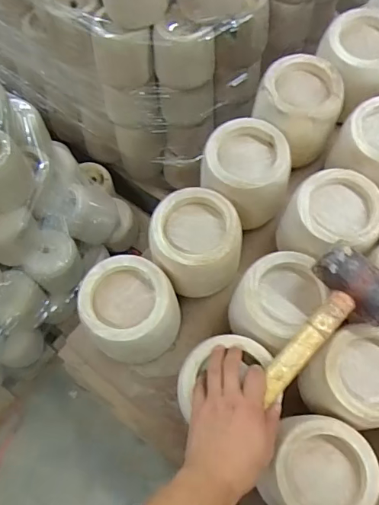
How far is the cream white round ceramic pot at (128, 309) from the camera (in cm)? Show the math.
Endpoints: (127, 254), (127, 364)
Real size ≈ 15.8 cm
Size in pixels = 364 - 254 = 110 px
Focal length ≈ 440 px
Distance from the camera = focal length × real size / size in pixels = 440 × 15.8 / 110 = 63.2 cm
